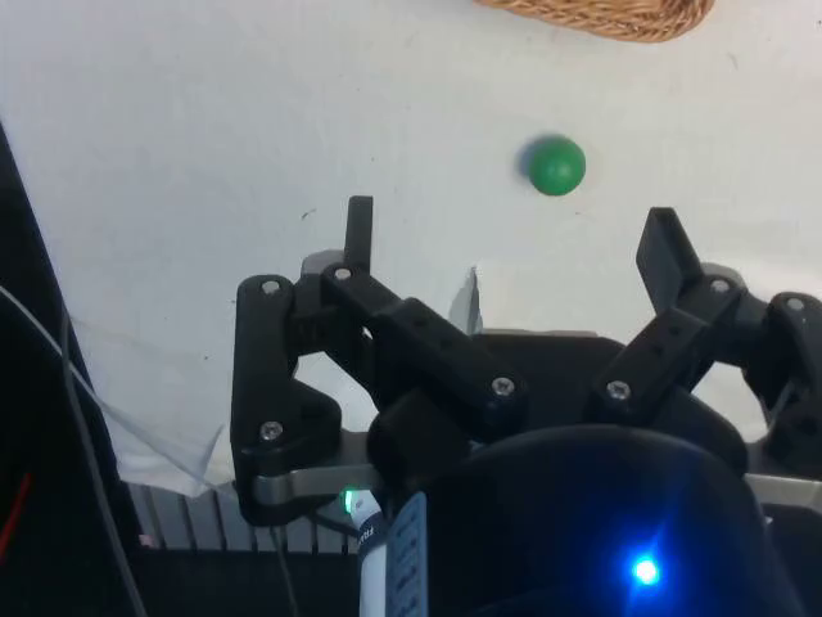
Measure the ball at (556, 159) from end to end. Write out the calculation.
Physical size ~ 4.2 cm
Edge pixels: (556, 136), (556, 194)
Size in the image = 194 - 136 = 58 px
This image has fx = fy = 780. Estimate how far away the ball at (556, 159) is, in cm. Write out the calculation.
Depth = focal length * physical size / size in the image = 780 * 4.2 / 58 = 56.5 cm
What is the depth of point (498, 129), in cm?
59.2
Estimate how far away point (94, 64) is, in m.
0.558
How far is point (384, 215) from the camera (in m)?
0.651
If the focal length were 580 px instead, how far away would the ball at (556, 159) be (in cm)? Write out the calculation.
Depth = focal length * physical size / size in the image = 580 * 4.2 / 58 = 42.0 cm
